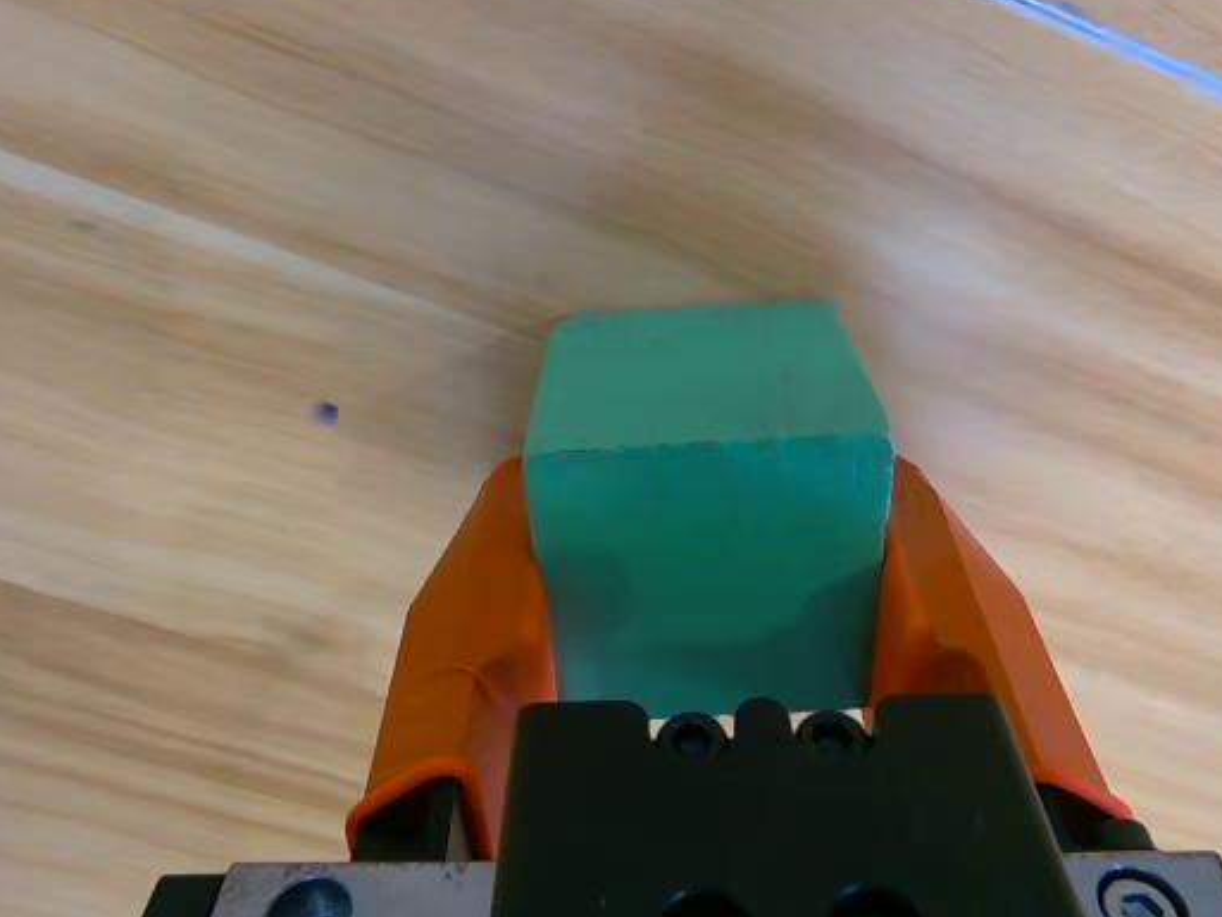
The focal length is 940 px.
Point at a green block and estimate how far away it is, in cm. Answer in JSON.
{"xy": [708, 446], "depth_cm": 10.5}
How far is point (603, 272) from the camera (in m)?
0.135
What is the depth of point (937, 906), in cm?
6.4
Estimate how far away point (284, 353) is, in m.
0.142
